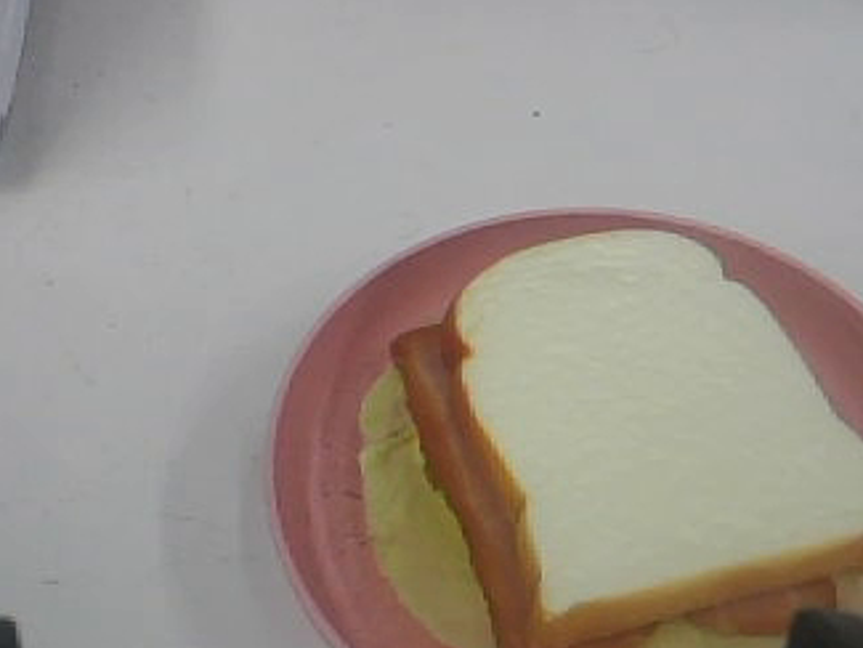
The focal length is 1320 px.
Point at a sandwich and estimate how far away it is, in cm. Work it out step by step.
Location: (654, 484)
Edge pixels: (479, 614), (789, 343)
Span in pixels = √((789 - 479)² + (614 - 343)²) = 412 px
True span ≈ 12.5 cm
Distance = focal length · true span / span in pixels = 1320 · 12.5 / 412 = 40.0 cm
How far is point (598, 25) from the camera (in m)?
0.593
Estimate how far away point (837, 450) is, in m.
0.376
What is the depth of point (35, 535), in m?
0.423
